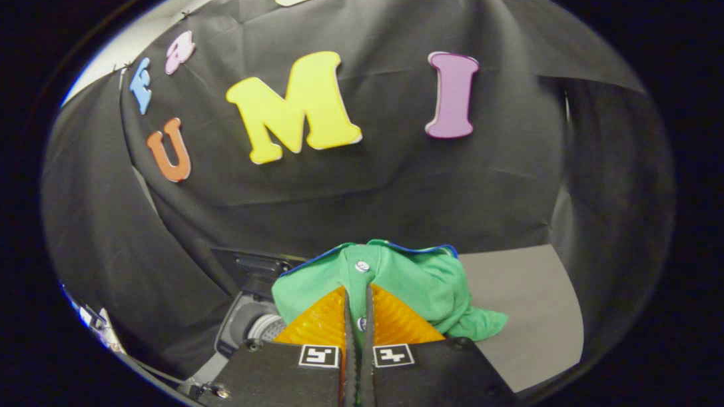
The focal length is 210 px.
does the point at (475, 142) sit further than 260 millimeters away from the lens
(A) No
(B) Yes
B
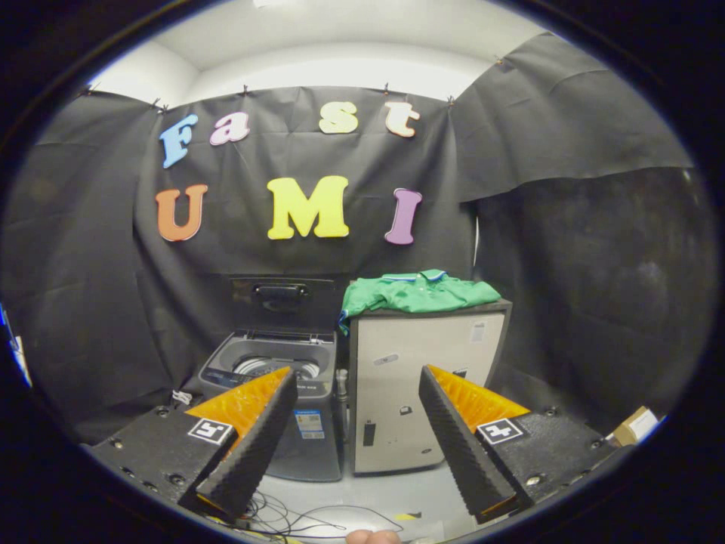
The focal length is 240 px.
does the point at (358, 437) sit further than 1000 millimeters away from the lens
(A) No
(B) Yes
A
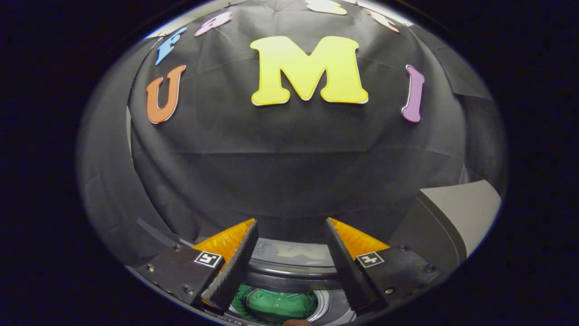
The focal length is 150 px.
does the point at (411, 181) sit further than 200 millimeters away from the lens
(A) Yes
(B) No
A
